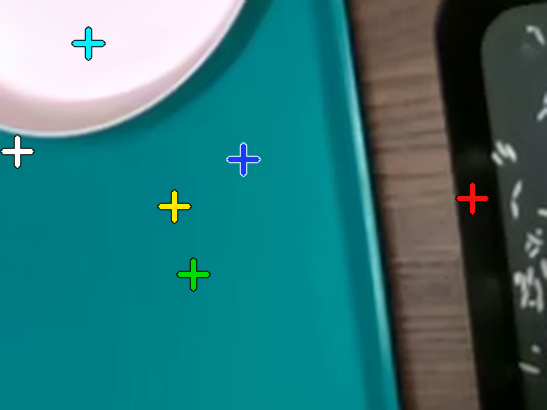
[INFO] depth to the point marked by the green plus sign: 0.345 m
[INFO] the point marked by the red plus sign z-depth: 0.305 m
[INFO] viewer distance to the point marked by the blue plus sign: 0.337 m
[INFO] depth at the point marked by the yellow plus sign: 0.347 m
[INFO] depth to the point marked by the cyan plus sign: 0.355 m
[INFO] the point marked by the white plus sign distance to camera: 0.373 m
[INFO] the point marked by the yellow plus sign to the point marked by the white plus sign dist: 0.081 m
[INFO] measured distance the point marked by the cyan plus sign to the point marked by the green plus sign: 0.107 m
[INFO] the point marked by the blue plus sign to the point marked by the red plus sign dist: 0.090 m
